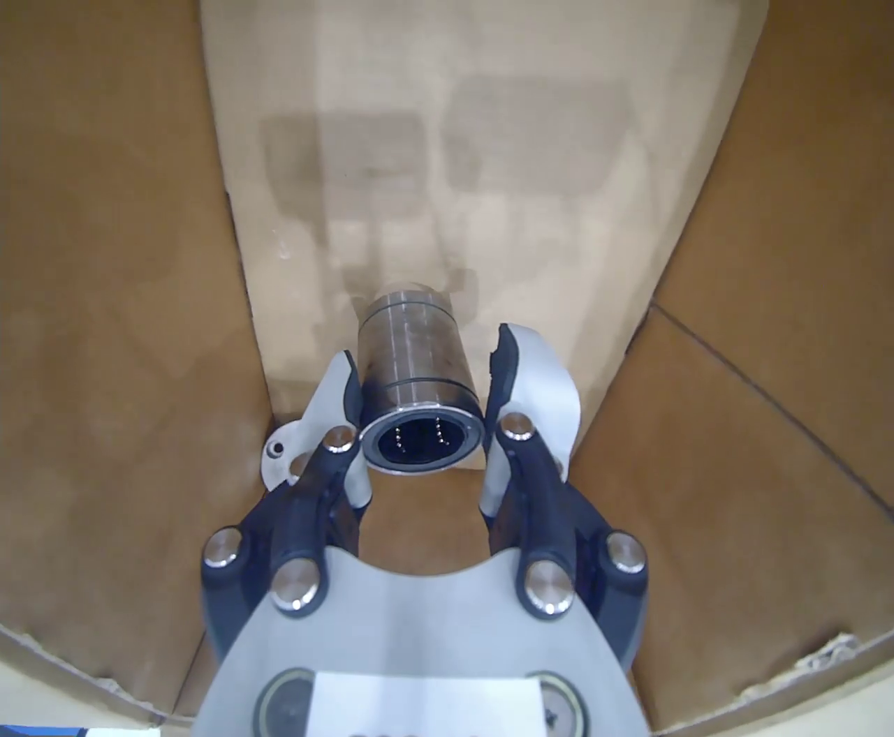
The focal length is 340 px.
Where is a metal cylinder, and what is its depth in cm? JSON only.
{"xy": [401, 323], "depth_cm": 13.0}
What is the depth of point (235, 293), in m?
0.169
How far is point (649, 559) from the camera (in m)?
0.157
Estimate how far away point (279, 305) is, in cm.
18.0
